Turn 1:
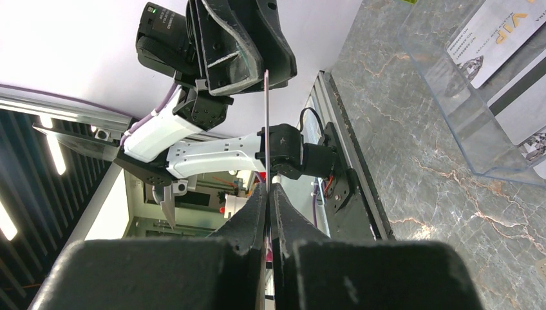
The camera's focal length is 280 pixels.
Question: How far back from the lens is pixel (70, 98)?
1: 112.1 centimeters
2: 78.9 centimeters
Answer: 2: 78.9 centimeters

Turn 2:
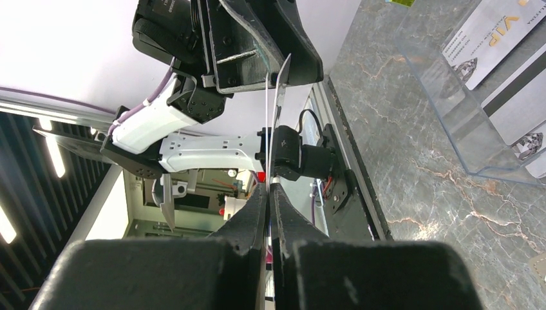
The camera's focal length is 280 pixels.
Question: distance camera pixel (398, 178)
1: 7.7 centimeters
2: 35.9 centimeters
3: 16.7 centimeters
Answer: 2: 35.9 centimeters

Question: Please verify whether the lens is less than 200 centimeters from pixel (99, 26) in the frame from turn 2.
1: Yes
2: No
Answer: 1: Yes

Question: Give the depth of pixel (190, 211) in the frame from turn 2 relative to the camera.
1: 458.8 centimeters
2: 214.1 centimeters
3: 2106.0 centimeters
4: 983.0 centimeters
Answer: 1: 458.8 centimeters

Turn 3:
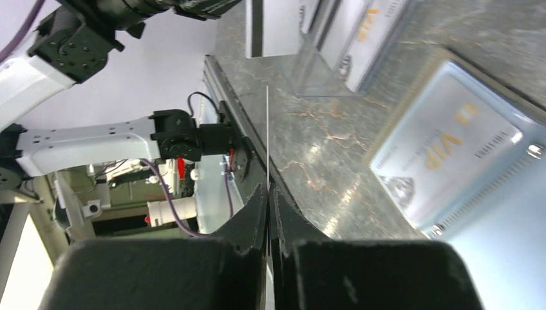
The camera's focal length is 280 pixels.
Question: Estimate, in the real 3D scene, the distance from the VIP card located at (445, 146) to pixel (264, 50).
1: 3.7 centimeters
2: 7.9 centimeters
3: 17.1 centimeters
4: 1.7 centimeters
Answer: 3: 17.1 centimeters

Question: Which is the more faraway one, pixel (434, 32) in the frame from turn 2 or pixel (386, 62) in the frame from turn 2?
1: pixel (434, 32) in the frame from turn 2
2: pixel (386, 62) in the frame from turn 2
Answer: 2: pixel (386, 62) in the frame from turn 2

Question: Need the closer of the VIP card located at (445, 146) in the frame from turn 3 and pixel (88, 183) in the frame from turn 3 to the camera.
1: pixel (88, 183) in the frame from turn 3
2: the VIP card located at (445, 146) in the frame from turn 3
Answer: 2: the VIP card located at (445, 146) in the frame from turn 3

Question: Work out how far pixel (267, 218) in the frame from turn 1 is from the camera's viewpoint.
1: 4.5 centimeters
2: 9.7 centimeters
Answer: 2: 9.7 centimeters

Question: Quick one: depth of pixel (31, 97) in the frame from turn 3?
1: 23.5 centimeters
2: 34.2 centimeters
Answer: 2: 34.2 centimeters

